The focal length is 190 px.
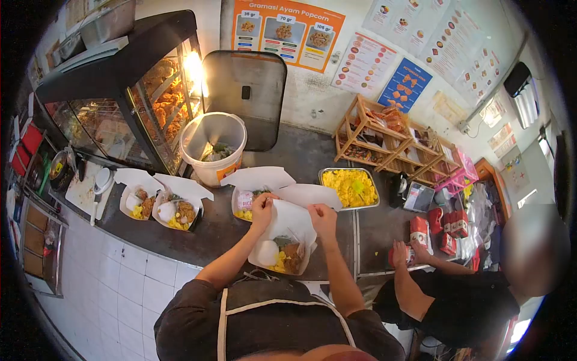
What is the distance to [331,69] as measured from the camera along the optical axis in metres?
0.687

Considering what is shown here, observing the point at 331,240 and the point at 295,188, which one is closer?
the point at 331,240

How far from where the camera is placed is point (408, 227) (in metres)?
0.869

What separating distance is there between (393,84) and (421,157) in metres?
0.536

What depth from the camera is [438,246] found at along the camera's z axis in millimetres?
946

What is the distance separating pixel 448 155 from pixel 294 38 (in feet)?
3.785

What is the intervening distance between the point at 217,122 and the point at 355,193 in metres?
0.749

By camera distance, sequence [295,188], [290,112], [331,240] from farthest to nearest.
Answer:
[290,112]
[295,188]
[331,240]

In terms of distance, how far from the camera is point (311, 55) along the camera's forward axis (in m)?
0.640

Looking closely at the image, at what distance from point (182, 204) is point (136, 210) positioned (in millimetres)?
220

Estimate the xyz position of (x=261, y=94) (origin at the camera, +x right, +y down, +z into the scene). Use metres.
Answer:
(-0.132, -0.412, 0.833)

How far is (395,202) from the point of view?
36.36 inches

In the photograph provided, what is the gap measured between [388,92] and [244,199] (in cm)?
83.3

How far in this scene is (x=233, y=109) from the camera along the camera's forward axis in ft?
3.059

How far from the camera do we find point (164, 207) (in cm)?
61.0

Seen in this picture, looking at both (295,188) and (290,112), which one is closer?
(295,188)

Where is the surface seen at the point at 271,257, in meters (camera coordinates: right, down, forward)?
(-0.054, 0.264, 0.572)

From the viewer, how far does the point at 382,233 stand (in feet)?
2.698

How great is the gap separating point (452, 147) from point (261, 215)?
132.0 cm

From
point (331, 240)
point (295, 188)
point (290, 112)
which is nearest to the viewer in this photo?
point (331, 240)

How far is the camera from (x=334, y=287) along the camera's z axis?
43.4 centimetres

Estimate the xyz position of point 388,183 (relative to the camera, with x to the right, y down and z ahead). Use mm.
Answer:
(600, 31, 986)
